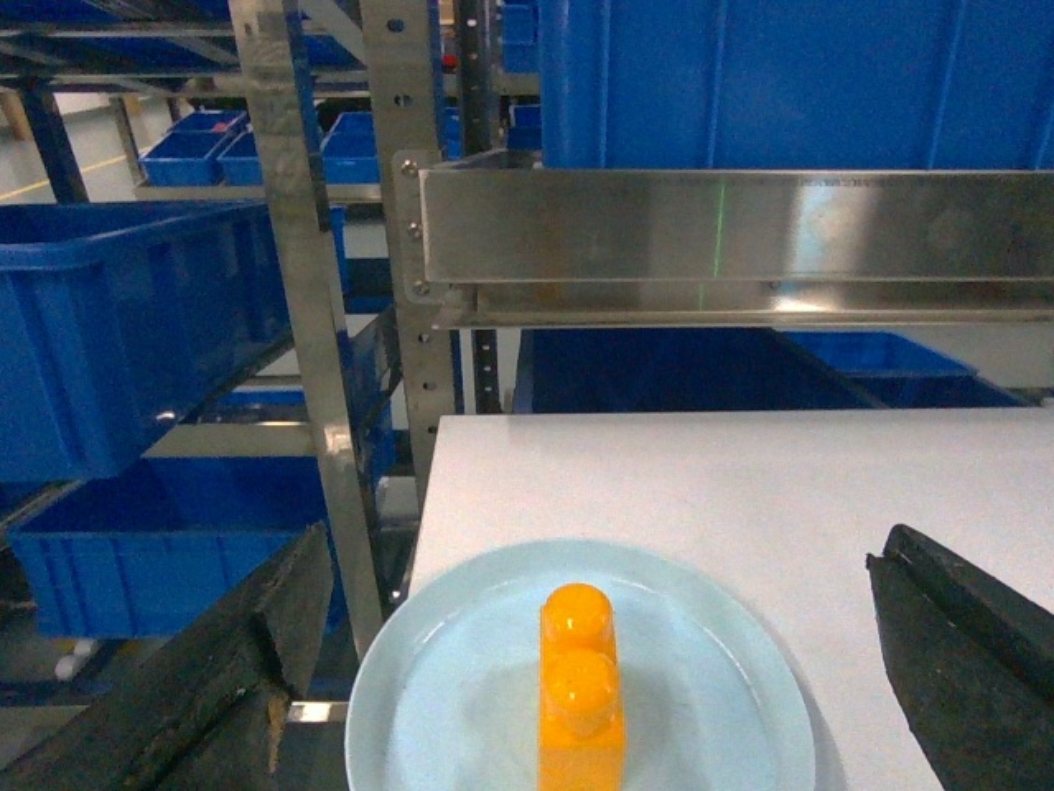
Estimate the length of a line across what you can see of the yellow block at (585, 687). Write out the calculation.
Physical span ≈ 2.9 cm
Edge pixels: (539, 686), (619, 688)
Span in pixels = √((619 − 539)² + (688 − 686)²) = 80 px
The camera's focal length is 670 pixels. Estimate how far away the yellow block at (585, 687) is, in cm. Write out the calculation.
Distance from the camera = focal length × physical span ÷ span in pixels = 670 × 2.9 ÷ 80 = 24.3 cm
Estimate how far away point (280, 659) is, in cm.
8.5
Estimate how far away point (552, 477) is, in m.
0.43
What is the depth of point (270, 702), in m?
0.08
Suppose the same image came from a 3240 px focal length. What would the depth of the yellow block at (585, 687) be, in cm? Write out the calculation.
Distance from the camera = focal length × physical span ÷ span in pixels = 3240 × 2.9 ÷ 80 = 117.5 cm
